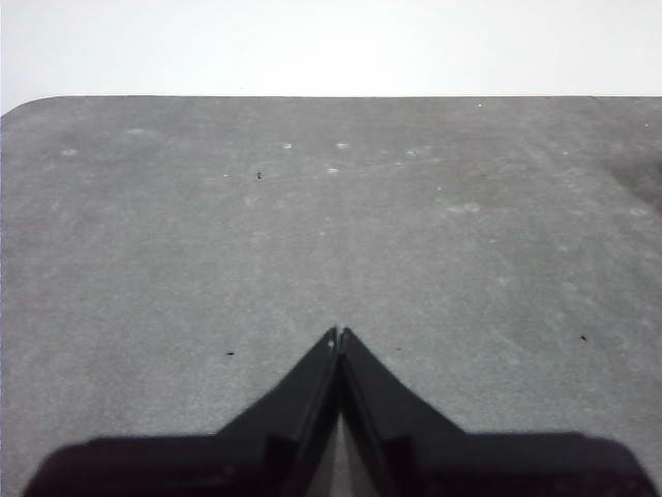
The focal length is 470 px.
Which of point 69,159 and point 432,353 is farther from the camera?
point 69,159

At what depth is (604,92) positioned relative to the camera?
71.6 centimetres

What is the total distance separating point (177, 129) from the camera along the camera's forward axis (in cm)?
55.9

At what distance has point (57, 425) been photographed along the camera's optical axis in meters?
0.23

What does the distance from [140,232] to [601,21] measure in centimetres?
66.9

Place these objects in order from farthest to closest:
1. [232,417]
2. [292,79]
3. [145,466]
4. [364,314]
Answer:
[292,79] > [364,314] > [232,417] > [145,466]

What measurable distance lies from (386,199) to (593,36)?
0.47 m

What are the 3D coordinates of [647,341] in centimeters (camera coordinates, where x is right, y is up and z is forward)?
(19.0, -5.7, 29.1)

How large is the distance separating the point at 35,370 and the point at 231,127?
0.38m

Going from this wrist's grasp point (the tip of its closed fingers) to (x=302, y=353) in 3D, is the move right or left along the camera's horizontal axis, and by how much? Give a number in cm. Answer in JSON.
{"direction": "left", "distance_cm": 2.1}

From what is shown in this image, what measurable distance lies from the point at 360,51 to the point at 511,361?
1.685 ft

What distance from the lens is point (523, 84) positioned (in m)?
0.70

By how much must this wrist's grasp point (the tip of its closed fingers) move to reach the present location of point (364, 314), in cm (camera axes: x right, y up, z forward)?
(1.7, -1.5, 17.0)

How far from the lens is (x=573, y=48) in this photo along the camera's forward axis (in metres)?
0.67

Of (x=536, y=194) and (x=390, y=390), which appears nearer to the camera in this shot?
(x=390, y=390)

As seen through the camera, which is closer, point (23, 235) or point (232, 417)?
point (232, 417)

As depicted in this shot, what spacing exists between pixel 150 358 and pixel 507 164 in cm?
40.3

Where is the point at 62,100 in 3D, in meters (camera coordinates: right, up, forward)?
(-0.372, 0.200, 0.635)

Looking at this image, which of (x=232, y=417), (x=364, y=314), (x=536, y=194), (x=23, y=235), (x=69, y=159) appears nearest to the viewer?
(x=232, y=417)

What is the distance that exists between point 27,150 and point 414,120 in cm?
44.6

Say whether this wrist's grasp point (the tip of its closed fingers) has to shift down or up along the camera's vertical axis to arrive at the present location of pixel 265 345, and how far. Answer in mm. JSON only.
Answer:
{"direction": "down", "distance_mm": 30}

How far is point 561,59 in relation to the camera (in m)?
0.68

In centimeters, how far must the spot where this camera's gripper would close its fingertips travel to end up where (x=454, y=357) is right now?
16.2

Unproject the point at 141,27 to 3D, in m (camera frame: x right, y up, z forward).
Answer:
(-0.256, 0.287, 0.612)

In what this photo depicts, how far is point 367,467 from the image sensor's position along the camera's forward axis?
0.09m

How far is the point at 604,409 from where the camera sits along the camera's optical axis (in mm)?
249

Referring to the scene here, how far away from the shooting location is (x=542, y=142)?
0.56 metres
